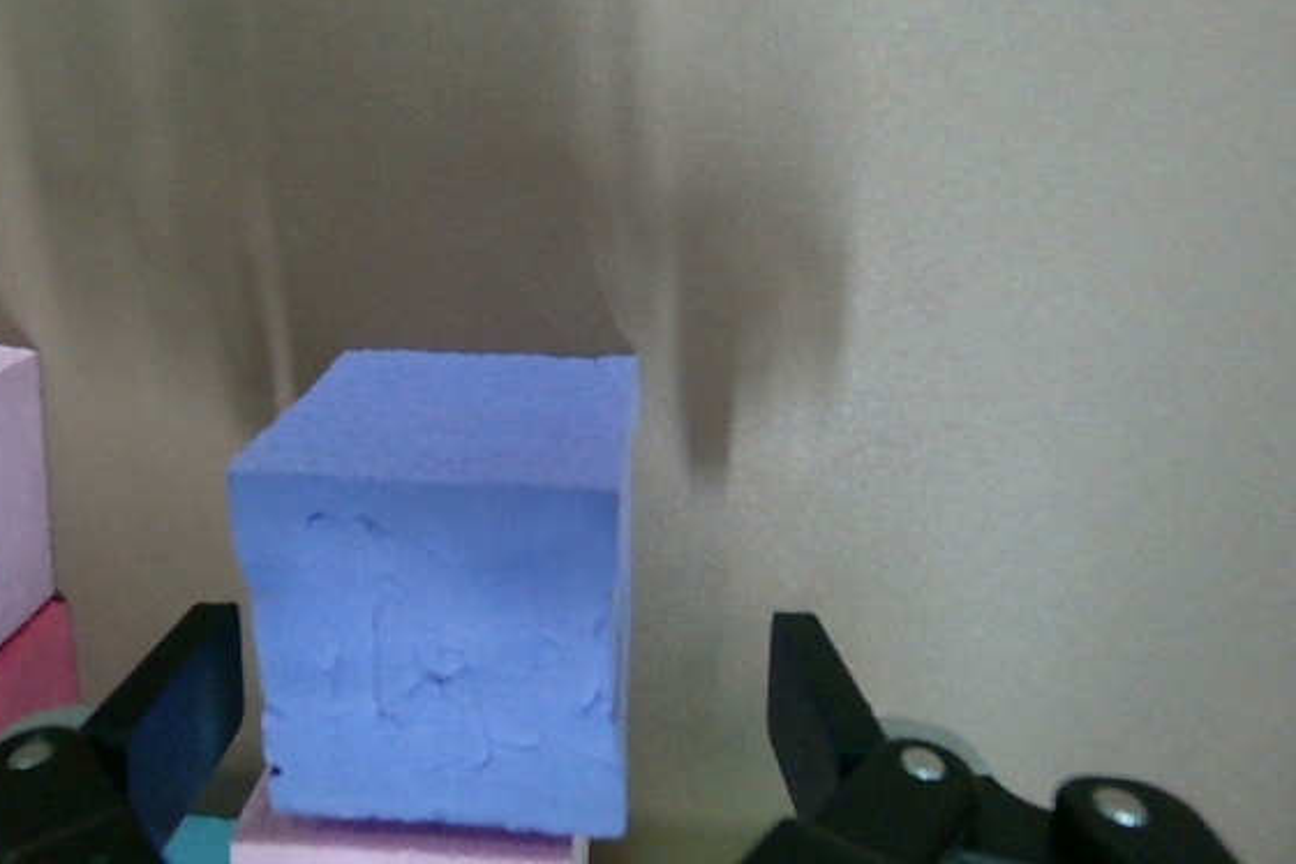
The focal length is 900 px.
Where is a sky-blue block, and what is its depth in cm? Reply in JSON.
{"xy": [430, 511], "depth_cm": 12.6}
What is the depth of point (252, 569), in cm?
13.0
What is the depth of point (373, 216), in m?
0.18
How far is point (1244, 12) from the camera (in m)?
0.15
